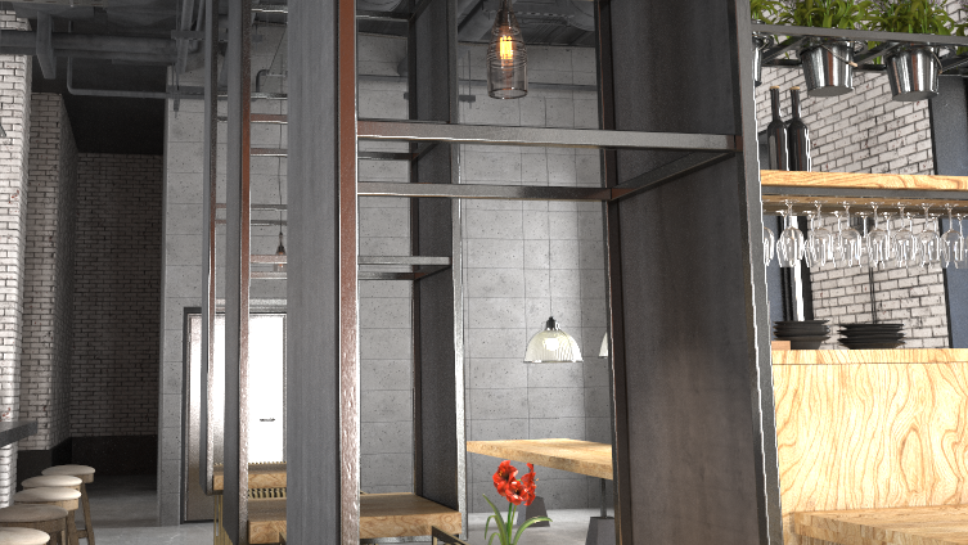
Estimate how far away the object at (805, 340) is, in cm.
526.8
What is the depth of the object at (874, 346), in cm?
532.9
